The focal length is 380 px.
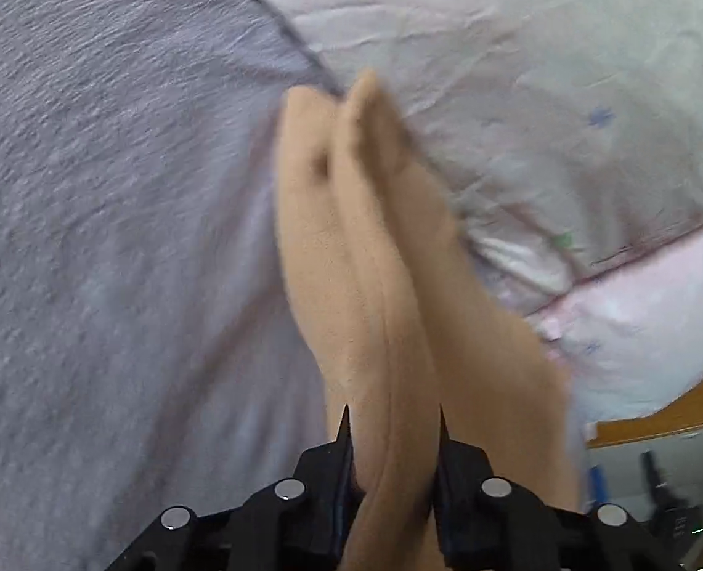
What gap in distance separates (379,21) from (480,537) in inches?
8.08

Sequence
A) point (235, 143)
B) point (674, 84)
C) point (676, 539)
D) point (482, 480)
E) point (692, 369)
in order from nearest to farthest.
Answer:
point (482, 480)
point (235, 143)
point (674, 84)
point (676, 539)
point (692, 369)

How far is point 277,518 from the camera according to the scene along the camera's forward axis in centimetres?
6.3

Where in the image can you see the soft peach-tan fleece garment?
[372, 302]

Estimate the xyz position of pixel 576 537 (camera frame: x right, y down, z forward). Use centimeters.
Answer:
(4.5, 5.0, 5.4)

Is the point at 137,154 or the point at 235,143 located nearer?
the point at 137,154

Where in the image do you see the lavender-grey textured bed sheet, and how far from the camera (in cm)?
[76,240], 7.5 cm

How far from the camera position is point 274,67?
14.6 centimetres

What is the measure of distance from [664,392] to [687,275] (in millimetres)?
262

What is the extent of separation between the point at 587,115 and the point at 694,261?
324mm

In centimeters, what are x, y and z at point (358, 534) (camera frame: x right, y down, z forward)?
(0.0, 5.4, 7.0)

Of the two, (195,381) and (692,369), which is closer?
(195,381)

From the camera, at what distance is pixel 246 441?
98 millimetres

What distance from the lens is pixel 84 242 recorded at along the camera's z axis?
0.251 ft

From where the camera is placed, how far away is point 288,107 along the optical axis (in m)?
0.147

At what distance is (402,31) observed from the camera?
6.19 inches

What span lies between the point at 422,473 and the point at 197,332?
0.070 meters

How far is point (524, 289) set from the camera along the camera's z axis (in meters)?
0.329

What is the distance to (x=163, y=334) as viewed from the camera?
89 mm
